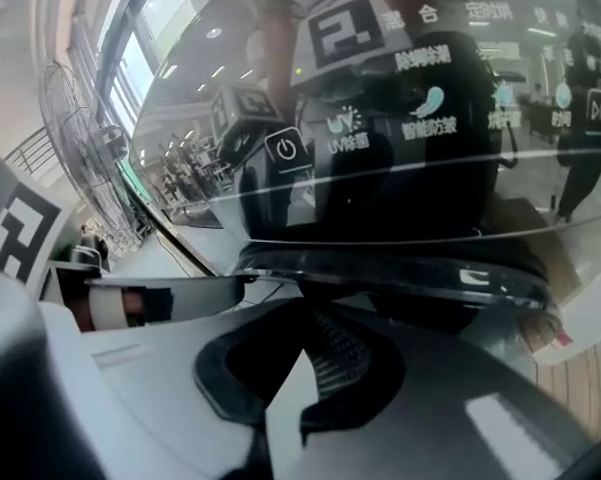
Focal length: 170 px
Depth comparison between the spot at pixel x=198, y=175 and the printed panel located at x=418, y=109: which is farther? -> The spot at pixel x=198, y=175.
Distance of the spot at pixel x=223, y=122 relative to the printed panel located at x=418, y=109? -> 0.085 m.
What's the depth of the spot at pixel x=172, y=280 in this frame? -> 0.088 m.
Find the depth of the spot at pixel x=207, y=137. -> 0.082 m.
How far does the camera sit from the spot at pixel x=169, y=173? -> 0.132 m.
